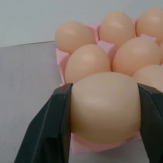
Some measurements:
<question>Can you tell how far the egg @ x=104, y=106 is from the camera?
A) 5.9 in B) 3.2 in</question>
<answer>B)</answer>
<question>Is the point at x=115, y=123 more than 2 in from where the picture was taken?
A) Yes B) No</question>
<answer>A)</answer>
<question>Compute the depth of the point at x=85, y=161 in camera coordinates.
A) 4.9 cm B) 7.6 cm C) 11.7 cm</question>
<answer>C)</answer>
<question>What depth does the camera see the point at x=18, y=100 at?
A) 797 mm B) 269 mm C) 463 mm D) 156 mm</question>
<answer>D)</answer>
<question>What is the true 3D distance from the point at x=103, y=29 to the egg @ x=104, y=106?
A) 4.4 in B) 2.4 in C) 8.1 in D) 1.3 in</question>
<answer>A)</answer>
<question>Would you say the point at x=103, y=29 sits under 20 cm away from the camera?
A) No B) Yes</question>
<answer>B)</answer>
